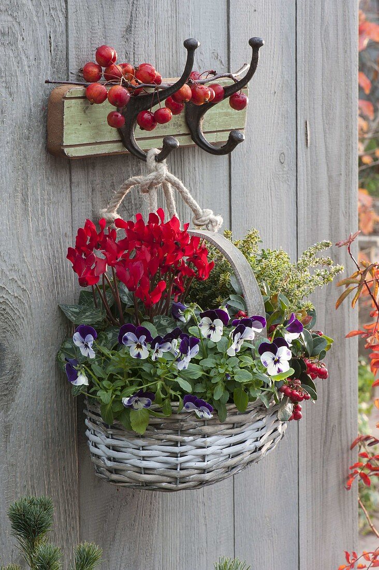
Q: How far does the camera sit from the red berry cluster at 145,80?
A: Its depth is about 3.9 ft.
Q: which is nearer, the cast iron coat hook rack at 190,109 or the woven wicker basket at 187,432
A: I'd say the woven wicker basket.
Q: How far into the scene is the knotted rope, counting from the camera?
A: Roughly 3.9 ft.
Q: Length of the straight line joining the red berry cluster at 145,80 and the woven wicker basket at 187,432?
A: Just about 1.5 ft.
